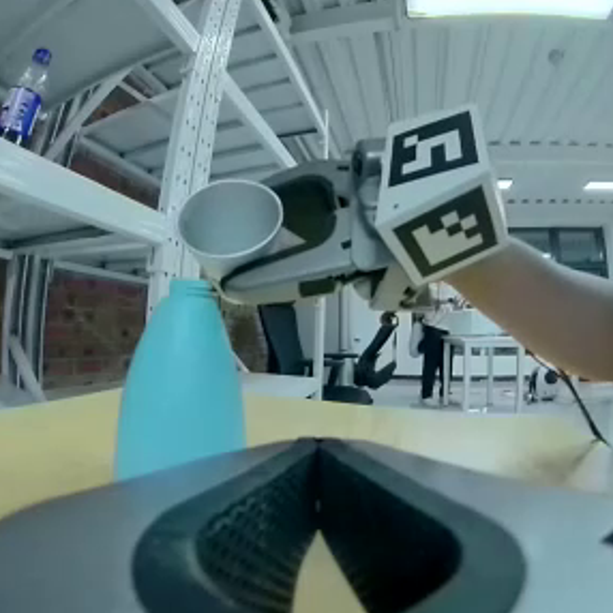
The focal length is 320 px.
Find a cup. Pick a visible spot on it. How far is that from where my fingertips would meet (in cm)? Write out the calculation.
Where the fingertips would meet: pixel (349, 429), depth: about 11.0 cm
Cup: pixel (232, 219), depth: about 24.1 cm
Forward = object depth - fingertip depth = 24.1 - 11.0 = 13.1 cm
Right of the fingertips: about -8.1 cm
Down from the fingertips: about -10.0 cm
Total distance = sqrt(forward^2 + right^2 + down^2) = sqrt(13.1^2 + (-8.1)^2 + (-10.0)^2) = 18.4 cm
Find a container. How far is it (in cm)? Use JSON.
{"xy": [178, 378], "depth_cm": 16.0}
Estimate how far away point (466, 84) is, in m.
2.376
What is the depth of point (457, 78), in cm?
230.9
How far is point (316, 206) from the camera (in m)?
0.268
